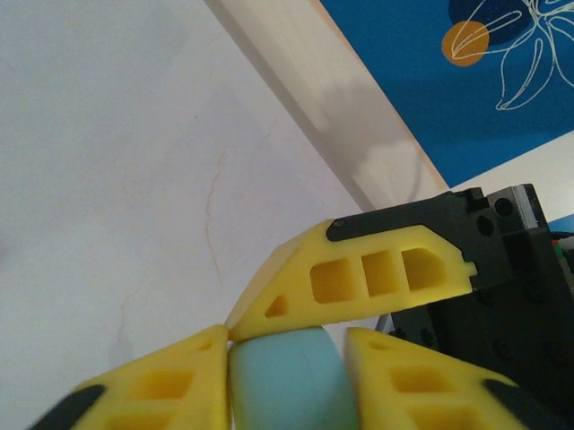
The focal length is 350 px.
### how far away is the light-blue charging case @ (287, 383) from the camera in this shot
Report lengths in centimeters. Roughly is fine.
roughly 7 cm

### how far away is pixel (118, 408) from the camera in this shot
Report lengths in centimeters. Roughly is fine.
roughly 6 cm

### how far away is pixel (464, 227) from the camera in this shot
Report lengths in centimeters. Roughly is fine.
roughly 9 cm

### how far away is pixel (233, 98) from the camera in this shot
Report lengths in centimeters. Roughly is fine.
roughly 52 cm

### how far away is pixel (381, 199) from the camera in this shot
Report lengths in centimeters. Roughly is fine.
roughly 68 cm

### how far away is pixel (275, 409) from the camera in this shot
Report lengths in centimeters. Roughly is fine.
roughly 7 cm

